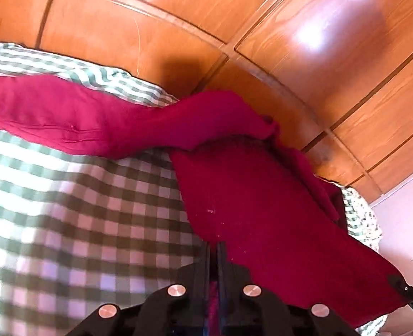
how far away is the spot at 139,290 from the camera in this shot
1. 18.1 cm
2. 2.7 cm
3. 5.1 cm
4. 9.6 cm
=> 1.
How far from the camera would you say the spot at 139,268 is?
1. 19.6 cm
2. 11.7 cm
=> 1.
How far off is the spot at 84,162 from whoever took this picture?
1. 16.0 cm
2. 22.9 cm
=> 2.
Let me know the depth of the spot at 54,137.
1. 20.8 cm
2. 35.0 cm
3. 58.9 cm
=> 1.
